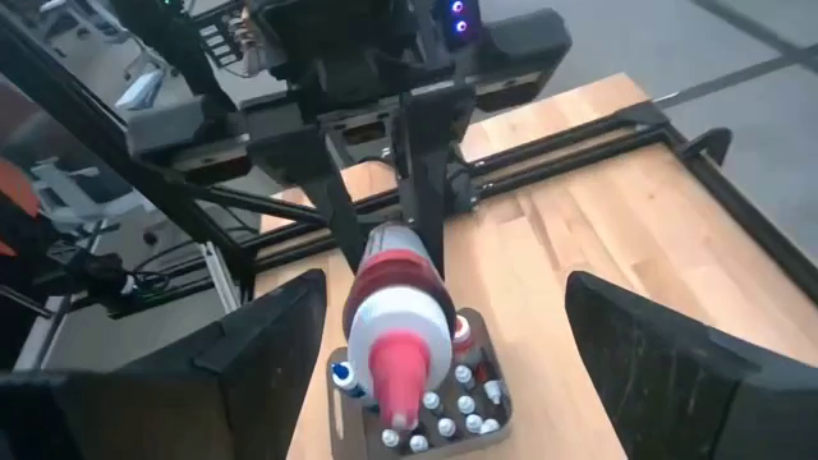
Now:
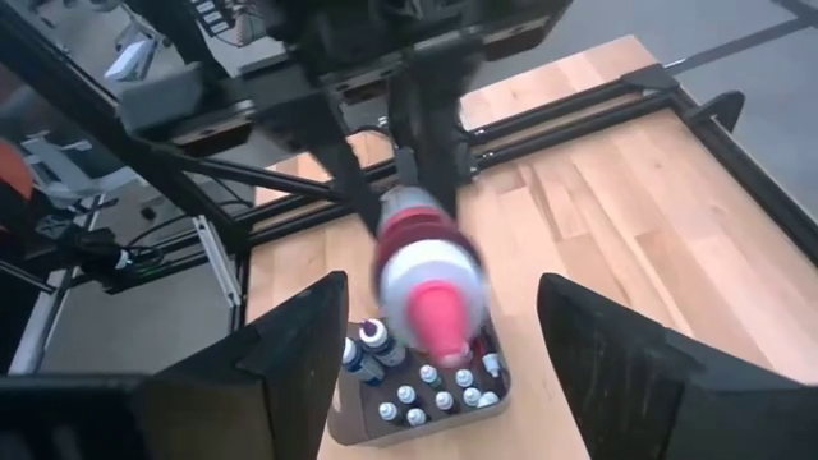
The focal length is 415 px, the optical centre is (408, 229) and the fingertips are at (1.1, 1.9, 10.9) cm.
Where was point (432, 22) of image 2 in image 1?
[427, 70]
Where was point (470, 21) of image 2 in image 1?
[464, 72]
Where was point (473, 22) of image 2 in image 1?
[468, 73]
